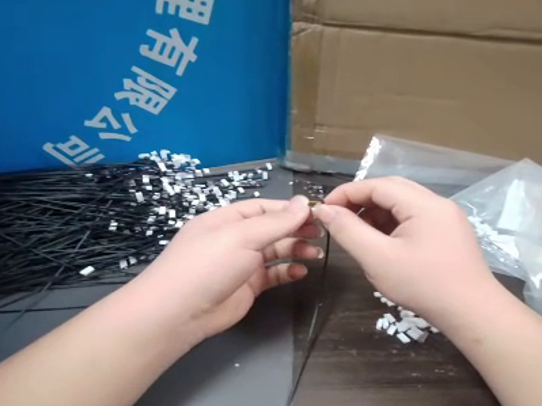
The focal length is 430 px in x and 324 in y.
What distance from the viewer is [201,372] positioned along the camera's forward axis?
0.906 ft

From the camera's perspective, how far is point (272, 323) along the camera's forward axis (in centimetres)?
31.5

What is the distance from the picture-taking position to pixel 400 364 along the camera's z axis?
27.3cm

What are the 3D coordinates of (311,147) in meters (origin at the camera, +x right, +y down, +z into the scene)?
(0.046, -0.075, 0.499)

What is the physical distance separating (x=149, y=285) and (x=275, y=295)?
135 millimetres

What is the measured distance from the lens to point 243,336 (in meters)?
0.303

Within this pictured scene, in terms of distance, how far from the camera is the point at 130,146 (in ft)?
1.598

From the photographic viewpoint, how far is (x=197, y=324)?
0.242m

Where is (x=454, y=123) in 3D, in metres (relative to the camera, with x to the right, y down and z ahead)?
(0.187, -0.103, 0.458)

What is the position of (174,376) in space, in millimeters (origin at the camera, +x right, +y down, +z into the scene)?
(-68, 157, 279)

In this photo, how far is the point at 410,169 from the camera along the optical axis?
1.460 feet

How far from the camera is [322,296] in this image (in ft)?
1.122

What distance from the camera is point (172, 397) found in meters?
0.260
